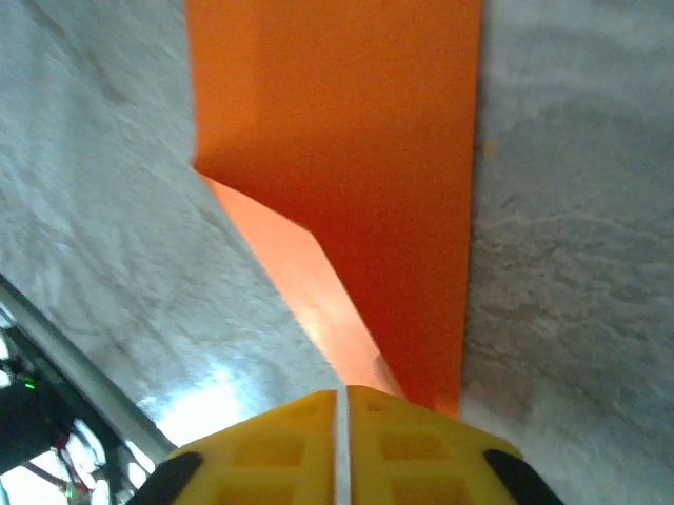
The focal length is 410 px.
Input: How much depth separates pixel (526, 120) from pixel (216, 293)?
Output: 79 millimetres
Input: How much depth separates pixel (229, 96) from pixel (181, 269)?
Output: 44 millimetres
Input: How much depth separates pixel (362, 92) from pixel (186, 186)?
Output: 58 millimetres
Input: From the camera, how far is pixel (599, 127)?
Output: 70 millimetres
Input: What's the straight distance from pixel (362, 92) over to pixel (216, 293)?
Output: 96 millimetres
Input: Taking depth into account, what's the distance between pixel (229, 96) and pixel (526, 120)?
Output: 86 millimetres
